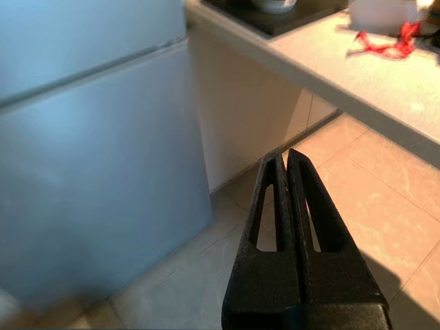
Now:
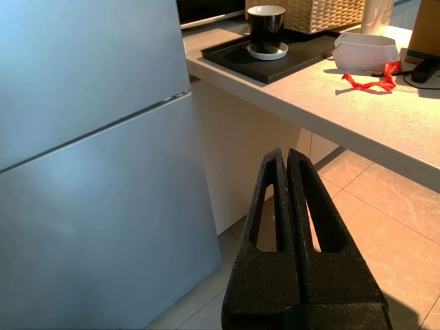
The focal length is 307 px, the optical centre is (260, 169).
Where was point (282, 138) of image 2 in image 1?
[282, 99]
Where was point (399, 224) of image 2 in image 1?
[392, 191]
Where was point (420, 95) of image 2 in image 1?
[439, 62]
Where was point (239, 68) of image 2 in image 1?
[242, 15]
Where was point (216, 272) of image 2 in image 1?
[207, 227]
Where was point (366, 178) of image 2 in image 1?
[364, 142]
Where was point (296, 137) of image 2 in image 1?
[296, 97]
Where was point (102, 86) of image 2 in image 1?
[86, 26]
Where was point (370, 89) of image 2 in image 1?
[386, 52]
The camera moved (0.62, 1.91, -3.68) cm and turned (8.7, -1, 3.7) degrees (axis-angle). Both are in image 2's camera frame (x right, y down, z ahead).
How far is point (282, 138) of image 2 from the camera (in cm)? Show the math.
Match in image 1: (282, 99)
Lens distortion: small
Corrected for the turn = (282, 99) rotated by (-8.7, 1, -3.7) degrees = (284, 145)
Disparity in y = 145 − 138 = 7 px, too small to triangulate
Estimated depth ≈ 130.2 cm
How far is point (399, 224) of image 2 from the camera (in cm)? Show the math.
Match in image 1: (392, 191)
Lens distortion: small
Corrected for the turn = (392, 191) rotated by (-8.7, 1, -3.7) degrees = (404, 230)
Disparity in y = 230 − 224 = 6 px, too small to triangulate
Estimated depth ≈ 141.2 cm
